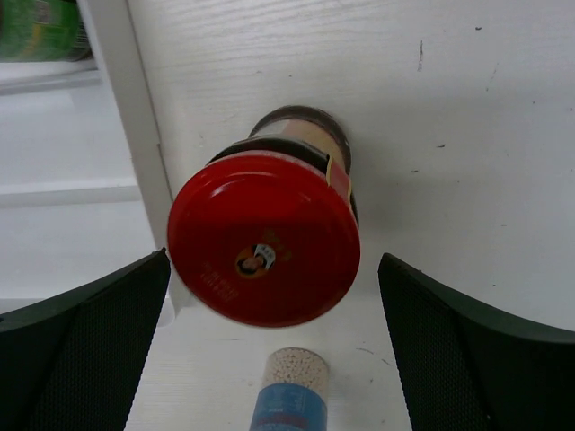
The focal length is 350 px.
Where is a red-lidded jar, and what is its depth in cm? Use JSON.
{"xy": [264, 237], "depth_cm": 11.4}
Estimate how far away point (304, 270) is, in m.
0.12
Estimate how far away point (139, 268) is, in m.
0.12
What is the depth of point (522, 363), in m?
0.06
